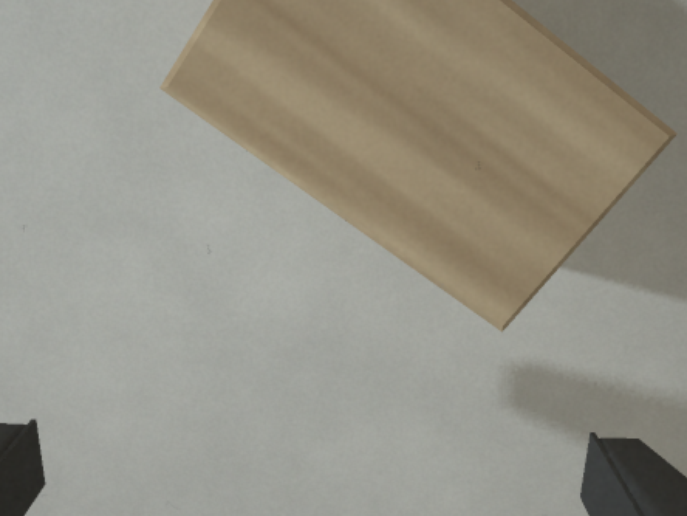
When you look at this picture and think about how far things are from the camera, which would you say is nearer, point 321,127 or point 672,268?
Point 321,127 is closer to the camera.
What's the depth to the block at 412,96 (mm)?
About 101 mm from the camera.
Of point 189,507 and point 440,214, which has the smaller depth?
Point 440,214 is closest.
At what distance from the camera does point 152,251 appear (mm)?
Roughly 167 mm.
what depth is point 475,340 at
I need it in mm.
The depth is 170 mm.
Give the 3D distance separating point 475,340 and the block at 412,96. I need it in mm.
They're about 85 mm apart.
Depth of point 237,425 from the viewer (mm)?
The camera is 181 mm from point 237,425.
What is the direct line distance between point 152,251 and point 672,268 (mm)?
Straight line: 125 mm.
